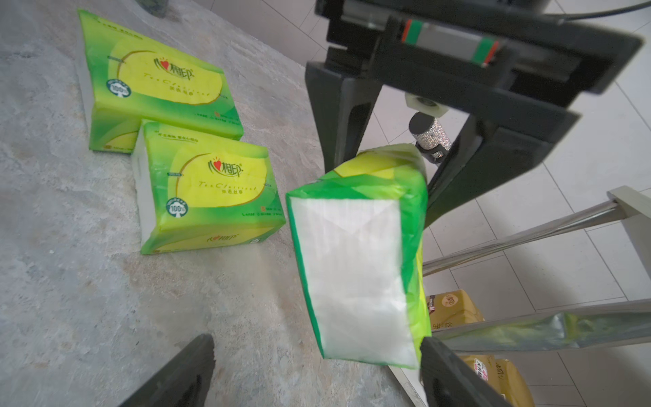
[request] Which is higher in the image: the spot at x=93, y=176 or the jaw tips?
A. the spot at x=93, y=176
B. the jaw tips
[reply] A. the spot at x=93, y=176
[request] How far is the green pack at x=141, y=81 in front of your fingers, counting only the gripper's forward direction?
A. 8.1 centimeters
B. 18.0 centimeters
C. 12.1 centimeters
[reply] B. 18.0 centimeters
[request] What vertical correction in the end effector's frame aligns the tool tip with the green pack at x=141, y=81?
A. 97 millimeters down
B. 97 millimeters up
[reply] B. 97 millimeters up
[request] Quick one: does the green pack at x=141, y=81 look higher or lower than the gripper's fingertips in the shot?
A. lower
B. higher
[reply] B. higher
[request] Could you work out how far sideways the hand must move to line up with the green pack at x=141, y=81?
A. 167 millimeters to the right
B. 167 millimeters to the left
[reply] B. 167 millimeters to the left
